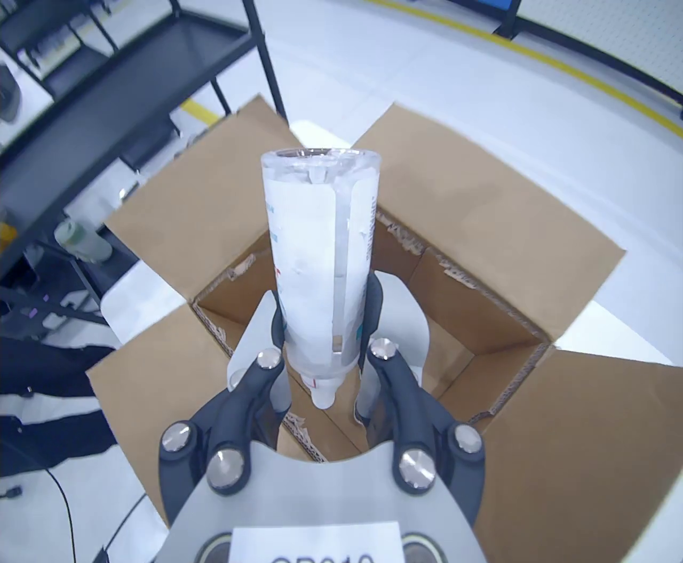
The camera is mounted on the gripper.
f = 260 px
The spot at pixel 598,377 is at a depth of 7 in.
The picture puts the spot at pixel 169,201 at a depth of 11 in.
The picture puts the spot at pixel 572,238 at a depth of 9 in.
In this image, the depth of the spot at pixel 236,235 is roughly 12 in.
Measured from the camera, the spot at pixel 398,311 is 4 in away.
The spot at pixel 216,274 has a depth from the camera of 12 in.
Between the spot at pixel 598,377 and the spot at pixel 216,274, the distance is 14 in.
